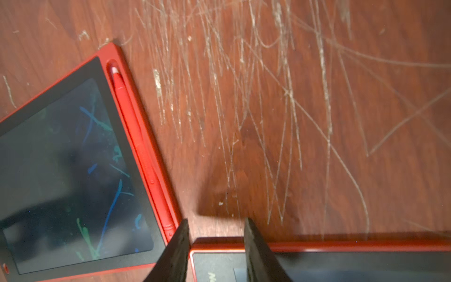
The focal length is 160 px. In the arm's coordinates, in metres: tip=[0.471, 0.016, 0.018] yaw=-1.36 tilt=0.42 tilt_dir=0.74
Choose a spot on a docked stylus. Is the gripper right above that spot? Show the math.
Docked stylus: at (136, 136)
Spot straight below the gripper: (221, 226)
Offset right in the picture ≈ -0.058 m
Offset up in the picture ≈ 0.050 m
Picture right, in the arm's axes = (cos(yaw), sin(yaw)) = (cos(-1.36), sin(-1.36)) = (0.209, -0.978)
Picture up, in the arm's axes = (-sin(yaw), cos(yaw)) = (0.978, 0.209)
Move = offset right × picture right + offset up × picture up = -0.058 × (0.209, -0.978) + 0.050 × (0.978, 0.209) = (0.037, 0.067) m
New position = tip + move = (0.471, 0.016) + (0.037, 0.067) = (0.508, 0.083) m
Length of the move = √(0.037² + 0.067²) = 0.077 m
Lined up (within 0.02 m)? 0.077 ≥ 0.02, so no
